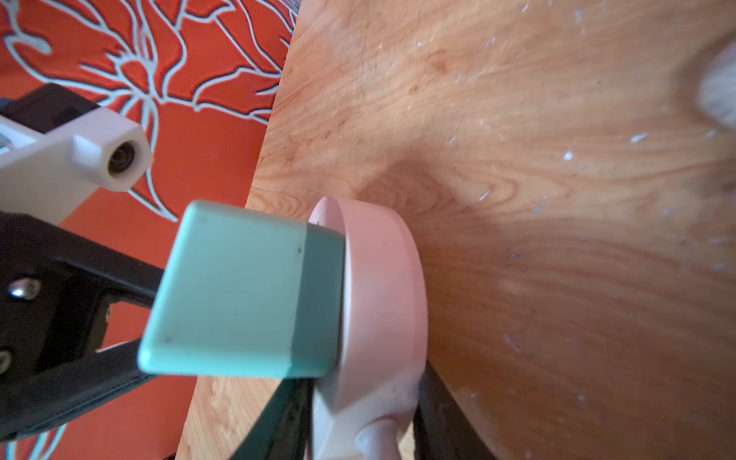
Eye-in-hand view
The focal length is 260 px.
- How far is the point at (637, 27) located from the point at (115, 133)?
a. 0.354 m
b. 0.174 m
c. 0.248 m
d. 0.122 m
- c.
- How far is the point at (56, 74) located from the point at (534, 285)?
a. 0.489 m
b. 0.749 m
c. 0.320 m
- a.
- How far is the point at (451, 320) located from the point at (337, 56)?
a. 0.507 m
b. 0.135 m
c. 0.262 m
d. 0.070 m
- c.
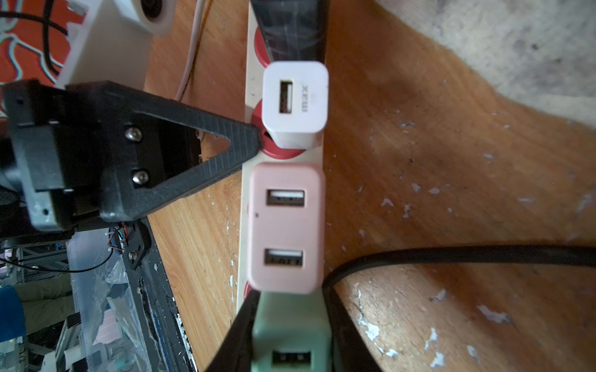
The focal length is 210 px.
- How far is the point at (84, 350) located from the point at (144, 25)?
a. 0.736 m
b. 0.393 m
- a.
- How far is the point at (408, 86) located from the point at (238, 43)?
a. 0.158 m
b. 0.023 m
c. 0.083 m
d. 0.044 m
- a.
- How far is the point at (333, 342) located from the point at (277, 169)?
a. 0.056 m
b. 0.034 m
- a.
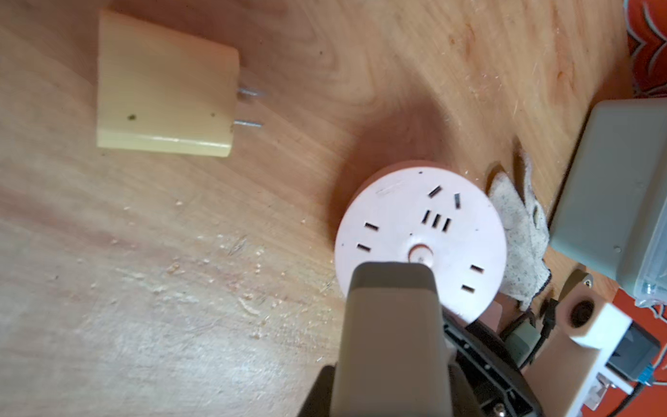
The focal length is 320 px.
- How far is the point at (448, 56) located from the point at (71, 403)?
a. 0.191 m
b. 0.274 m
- b.
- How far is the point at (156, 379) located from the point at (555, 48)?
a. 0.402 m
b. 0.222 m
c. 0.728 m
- a.
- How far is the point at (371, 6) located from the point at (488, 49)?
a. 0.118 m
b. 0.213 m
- a.
